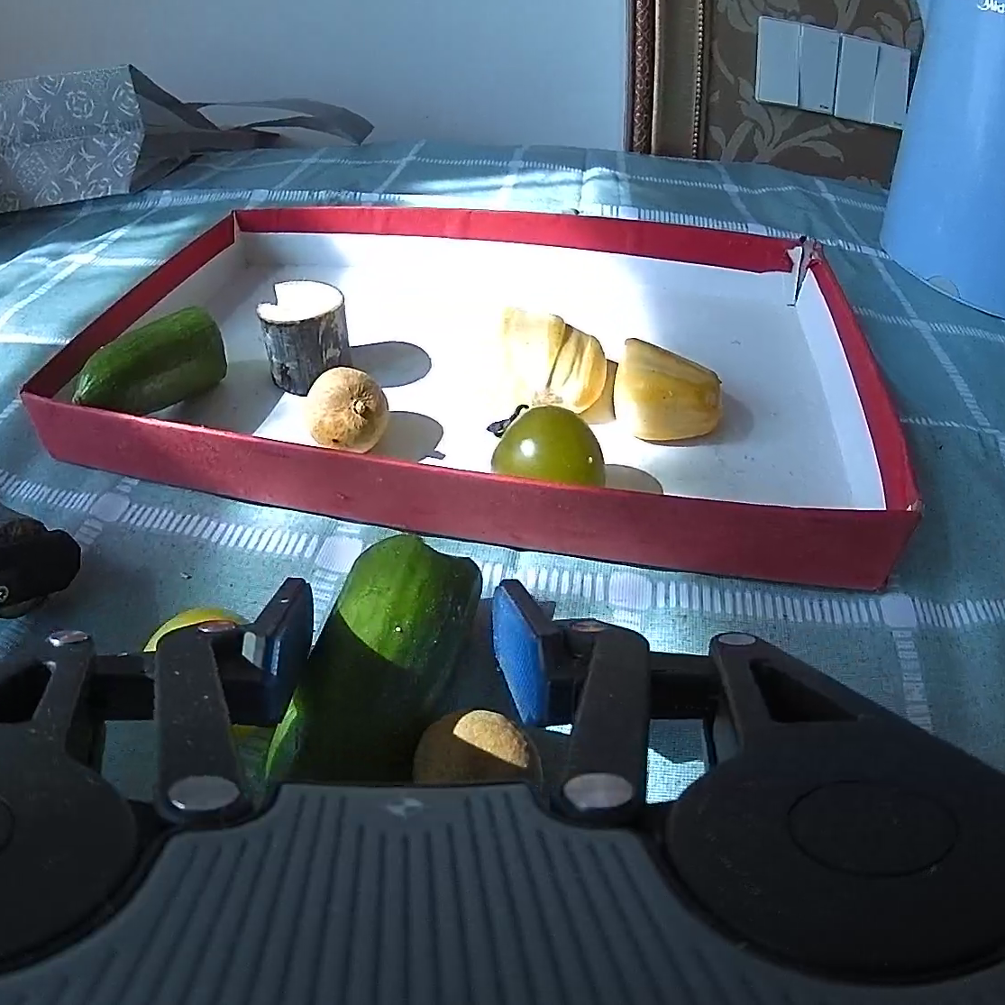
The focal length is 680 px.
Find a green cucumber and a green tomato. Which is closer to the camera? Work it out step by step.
Green cucumber: at (170, 360), depth ≈ 24.1 cm
Green tomato: at (545, 445), depth ≈ 18.9 cm
Comparison: 18.9 < 24.1
Closer: green tomato
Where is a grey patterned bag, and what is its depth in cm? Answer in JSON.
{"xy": [95, 132], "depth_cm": 50.7}
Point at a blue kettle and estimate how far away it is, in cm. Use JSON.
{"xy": [956, 201], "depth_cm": 29.9}
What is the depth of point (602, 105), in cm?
61.6
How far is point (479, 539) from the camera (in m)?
0.200
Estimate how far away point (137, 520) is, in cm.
22.2
